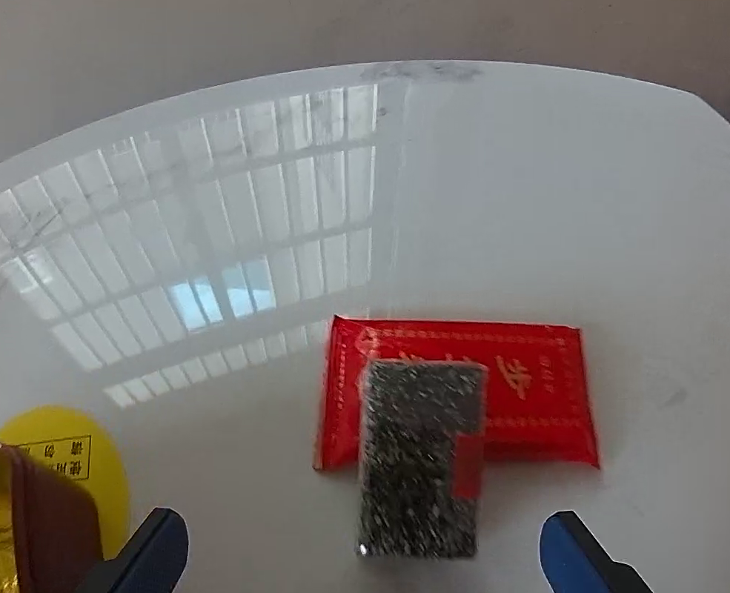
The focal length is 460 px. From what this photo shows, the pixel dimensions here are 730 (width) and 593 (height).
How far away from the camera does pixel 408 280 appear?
209mm

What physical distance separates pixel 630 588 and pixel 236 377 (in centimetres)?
15.4

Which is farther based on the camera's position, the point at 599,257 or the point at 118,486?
the point at 599,257

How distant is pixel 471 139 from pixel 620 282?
13.7 centimetres

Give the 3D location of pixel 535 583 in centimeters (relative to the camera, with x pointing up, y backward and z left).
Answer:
(-9.6, -12.6, -6.0)

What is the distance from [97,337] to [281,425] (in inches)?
4.03

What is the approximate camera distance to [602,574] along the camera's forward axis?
69 mm

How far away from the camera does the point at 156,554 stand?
8.1 centimetres

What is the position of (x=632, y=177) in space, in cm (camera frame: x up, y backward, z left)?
(9.5, -28.3, -19.0)

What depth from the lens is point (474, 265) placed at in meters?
0.216

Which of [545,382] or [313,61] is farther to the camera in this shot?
[313,61]

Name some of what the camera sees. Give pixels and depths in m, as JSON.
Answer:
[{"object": "maroon toffee box", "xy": [64, 534], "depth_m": 0.106}, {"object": "white marble bench", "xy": [693, 342], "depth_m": 0.194}, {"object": "speckled grey snack pack", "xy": [418, 459], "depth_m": 0.119}, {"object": "flat red foil packet", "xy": [514, 393], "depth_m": 0.156}]

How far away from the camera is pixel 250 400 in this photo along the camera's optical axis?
0.169 meters

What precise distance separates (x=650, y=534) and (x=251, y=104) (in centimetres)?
35.7

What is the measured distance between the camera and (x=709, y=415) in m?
0.168

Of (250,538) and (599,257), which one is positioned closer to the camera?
(250,538)

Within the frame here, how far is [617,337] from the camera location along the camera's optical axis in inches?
7.58

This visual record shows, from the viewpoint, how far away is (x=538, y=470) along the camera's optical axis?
0.499 ft
